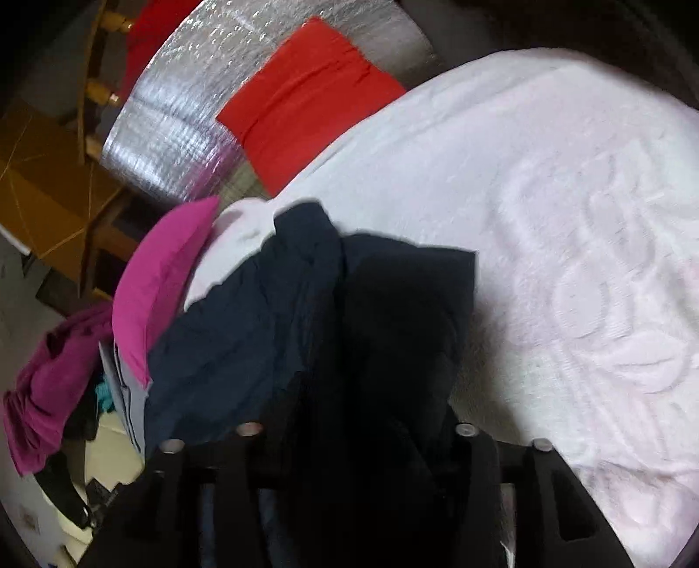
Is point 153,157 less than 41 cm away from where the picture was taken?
Nope

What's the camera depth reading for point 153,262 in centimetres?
38.0 cm

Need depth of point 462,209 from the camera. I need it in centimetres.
16.9 cm

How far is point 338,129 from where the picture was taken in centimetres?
45.0 cm

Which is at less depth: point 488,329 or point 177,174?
Point 488,329

